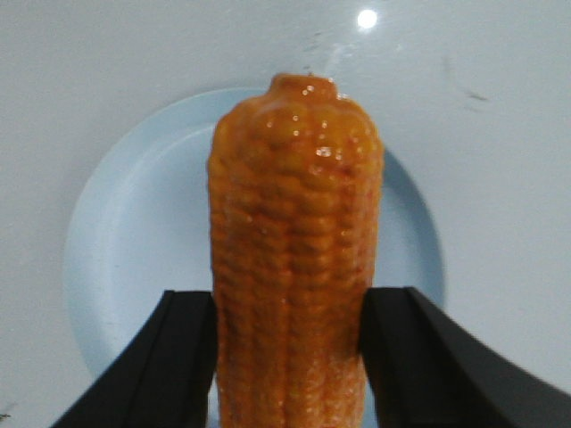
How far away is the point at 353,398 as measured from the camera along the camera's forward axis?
11.6cm

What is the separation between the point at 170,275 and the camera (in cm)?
22.7

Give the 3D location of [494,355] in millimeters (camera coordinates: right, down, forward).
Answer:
(39, 28, 81)

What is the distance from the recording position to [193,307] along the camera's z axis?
10.1cm

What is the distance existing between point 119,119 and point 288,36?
100mm

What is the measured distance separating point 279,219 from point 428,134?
0.519ft

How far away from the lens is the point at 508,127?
0.227 metres

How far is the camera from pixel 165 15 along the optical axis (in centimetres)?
23.9

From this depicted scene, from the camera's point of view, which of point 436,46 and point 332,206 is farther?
point 436,46

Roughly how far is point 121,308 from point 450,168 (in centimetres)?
18.3

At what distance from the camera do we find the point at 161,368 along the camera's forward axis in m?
0.083

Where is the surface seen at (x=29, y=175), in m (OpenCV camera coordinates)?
(-0.133, -0.015, 0.234)

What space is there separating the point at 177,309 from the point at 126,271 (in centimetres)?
14.1

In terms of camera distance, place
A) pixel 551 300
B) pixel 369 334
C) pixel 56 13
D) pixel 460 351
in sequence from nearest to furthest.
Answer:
1. pixel 460 351
2. pixel 369 334
3. pixel 551 300
4. pixel 56 13

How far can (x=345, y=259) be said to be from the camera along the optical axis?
0.101m

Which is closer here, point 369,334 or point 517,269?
point 369,334

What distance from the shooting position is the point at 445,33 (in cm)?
23.3

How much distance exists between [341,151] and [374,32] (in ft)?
0.535

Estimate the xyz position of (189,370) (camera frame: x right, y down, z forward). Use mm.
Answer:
(-17, 31, 82)

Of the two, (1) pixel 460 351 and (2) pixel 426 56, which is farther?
(2) pixel 426 56

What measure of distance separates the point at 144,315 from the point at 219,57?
0.461 feet

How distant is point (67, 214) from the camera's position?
0.761 feet

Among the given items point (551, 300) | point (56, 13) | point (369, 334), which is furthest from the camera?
point (56, 13)
